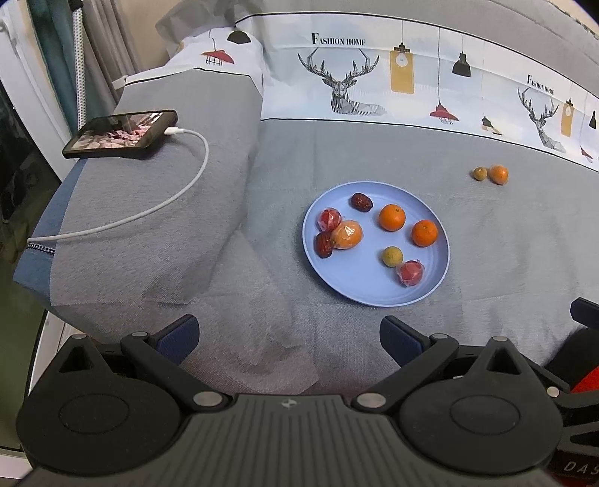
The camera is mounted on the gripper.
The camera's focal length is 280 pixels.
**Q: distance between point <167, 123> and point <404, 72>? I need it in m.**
0.564 meters

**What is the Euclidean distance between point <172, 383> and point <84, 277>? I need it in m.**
0.183 meters

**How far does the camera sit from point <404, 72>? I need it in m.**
0.528 meters

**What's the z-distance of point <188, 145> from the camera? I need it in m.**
0.282 meters

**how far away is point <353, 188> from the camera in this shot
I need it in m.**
0.396 meters

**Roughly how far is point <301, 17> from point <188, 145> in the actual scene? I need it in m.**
0.462 meters

